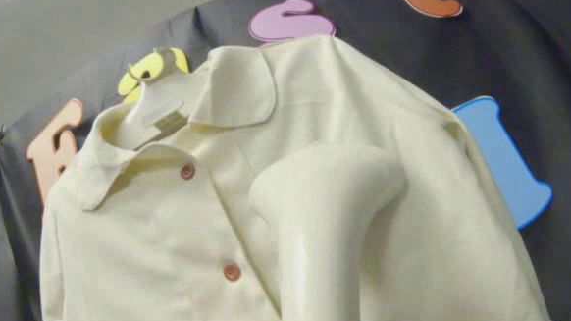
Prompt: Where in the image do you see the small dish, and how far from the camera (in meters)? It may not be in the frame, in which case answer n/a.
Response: n/a

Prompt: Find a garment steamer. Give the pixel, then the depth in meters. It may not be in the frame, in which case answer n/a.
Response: (319, 304), 0.112 m

